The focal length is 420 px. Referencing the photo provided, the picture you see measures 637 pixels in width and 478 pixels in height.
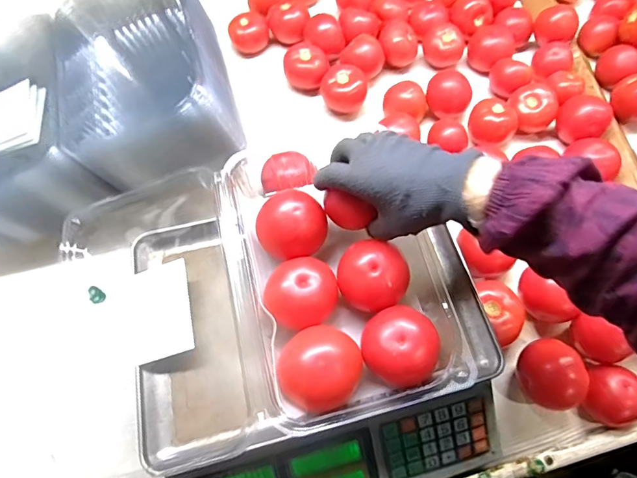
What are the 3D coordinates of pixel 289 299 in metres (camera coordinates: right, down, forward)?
(-0.025, 0.054, 0.387)

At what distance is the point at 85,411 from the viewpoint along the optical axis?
561 millimetres

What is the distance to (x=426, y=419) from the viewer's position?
417 millimetres

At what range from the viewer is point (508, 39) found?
0.696 meters

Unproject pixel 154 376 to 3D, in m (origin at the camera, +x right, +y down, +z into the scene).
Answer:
(-0.151, 0.128, 0.409)

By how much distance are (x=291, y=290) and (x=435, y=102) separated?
0.438 m

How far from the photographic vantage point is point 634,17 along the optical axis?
2.156 ft

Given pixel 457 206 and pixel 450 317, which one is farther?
pixel 450 317

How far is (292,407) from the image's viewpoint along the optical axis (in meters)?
0.361

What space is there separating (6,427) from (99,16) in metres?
0.546

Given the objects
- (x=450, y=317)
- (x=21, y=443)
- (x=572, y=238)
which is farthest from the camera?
(x=21, y=443)

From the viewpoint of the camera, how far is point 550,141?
2.146ft

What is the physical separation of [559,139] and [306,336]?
0.538m

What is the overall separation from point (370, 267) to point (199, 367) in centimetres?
19.1

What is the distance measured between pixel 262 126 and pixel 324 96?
118 mm

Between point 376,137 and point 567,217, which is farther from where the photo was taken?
point 376,137

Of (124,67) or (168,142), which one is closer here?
(168,142)

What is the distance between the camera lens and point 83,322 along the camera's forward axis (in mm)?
575

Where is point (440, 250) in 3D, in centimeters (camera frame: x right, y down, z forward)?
(13.4, 1.2, 45.3)

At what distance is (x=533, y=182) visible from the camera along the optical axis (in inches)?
11.48

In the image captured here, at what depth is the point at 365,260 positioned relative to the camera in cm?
38.7

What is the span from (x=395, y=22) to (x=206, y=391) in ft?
2.117

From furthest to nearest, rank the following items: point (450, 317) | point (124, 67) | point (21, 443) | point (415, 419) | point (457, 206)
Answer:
1. point (124, 67)
2. point (21, 443)
3. point (415, 419)
4. point (450, 317)
5. point (457, 206)
